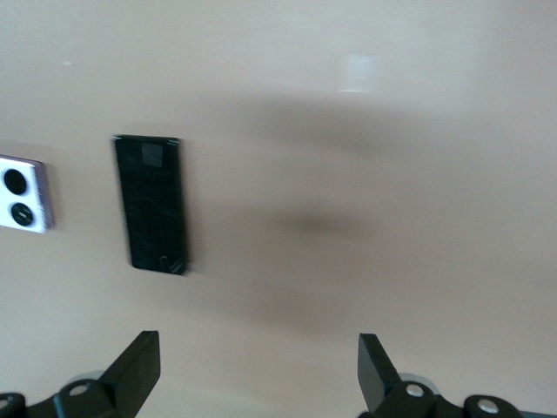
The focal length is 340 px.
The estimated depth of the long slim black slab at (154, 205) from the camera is 367 mm.
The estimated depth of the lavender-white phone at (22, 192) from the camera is 385 mm.
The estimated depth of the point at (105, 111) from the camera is 340 mm.
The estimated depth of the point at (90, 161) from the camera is 365 mm.
